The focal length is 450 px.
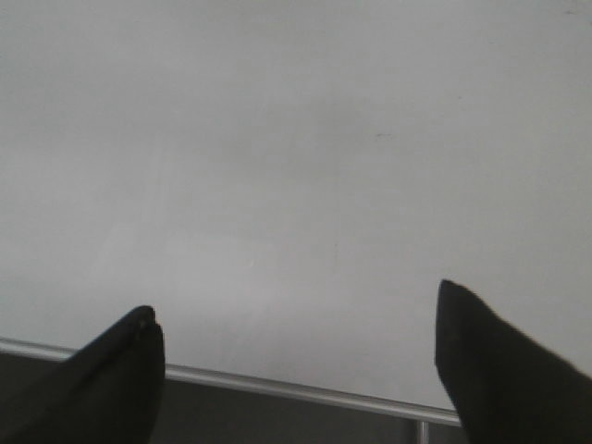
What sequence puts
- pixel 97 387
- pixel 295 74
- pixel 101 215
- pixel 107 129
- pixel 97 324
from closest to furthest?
pixel 97 387
pixel 295 74
pixel 107 129
pixel 101 215
pixel 97 324

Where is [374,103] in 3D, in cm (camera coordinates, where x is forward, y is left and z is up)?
(29.9, -5.3, 7.1)

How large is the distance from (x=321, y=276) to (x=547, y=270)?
0.165m

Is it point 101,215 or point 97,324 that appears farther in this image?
point 97,324

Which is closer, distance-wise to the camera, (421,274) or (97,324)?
(421,274)

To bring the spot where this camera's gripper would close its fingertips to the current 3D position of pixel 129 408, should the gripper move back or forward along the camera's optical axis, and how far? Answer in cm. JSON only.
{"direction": "back", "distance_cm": 2.1}

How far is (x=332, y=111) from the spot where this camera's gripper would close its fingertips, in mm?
213

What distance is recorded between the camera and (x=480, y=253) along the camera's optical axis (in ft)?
1.099

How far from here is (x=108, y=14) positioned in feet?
0.964

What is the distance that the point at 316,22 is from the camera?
282 millimetres

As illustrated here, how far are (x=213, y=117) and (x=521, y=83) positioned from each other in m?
0.199

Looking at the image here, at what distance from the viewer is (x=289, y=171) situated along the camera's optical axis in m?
0.325

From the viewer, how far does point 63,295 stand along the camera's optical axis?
399mm

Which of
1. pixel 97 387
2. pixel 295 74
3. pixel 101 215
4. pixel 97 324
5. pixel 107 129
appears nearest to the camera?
pixel 97 387

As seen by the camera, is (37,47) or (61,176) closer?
(37,47)

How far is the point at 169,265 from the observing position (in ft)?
1.221

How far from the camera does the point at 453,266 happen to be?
343 mm

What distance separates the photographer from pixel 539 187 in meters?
0.310

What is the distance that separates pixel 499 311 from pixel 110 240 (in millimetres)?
310

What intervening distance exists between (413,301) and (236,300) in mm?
143

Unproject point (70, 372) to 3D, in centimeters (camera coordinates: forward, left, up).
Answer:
(8.2, 4.0, -2.9)

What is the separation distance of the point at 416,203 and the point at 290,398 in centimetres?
21.9

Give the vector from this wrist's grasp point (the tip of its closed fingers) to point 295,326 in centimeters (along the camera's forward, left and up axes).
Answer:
(26.8, 0.1, -6.5)

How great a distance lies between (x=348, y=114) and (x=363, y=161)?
0.113 feet

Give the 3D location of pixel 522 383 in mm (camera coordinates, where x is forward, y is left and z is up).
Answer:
(78, -39, -29)

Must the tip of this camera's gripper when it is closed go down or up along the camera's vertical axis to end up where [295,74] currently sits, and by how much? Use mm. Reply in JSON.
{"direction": "up", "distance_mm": 121}

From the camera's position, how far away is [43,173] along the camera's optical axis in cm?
34.6
